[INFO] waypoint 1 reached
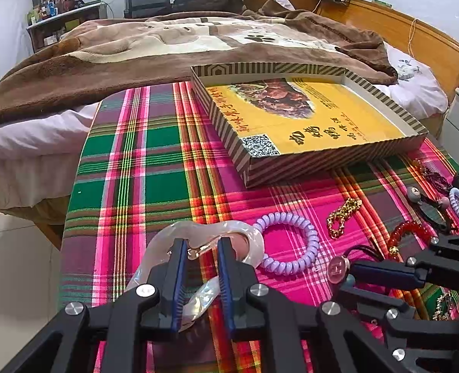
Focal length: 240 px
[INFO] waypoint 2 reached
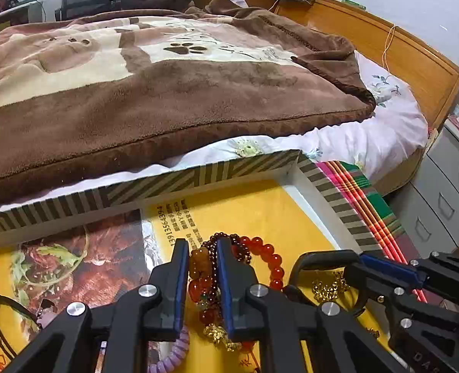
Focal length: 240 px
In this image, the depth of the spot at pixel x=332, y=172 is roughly 26.9 centimetres.
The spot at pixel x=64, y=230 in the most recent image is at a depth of 14.5 centimetres.
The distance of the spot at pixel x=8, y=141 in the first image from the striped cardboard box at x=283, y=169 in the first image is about 44.9 centimetres.
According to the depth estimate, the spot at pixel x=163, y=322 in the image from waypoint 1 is 6.8 centimetres from the camera.
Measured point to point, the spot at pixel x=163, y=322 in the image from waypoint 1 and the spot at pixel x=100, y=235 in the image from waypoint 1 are 12.1 centimetres apart.
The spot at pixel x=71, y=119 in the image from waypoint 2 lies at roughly 29.8 centimetres from the camera.
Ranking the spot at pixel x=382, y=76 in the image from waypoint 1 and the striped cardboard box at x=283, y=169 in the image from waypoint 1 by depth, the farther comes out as the spot at pixel x=382, y=76 in the image from waypoint 1.
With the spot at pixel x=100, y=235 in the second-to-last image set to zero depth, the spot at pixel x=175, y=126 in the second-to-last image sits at 10.6 centimetres.
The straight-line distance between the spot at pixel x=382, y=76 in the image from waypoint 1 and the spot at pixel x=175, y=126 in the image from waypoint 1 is 91.2 centimetres.
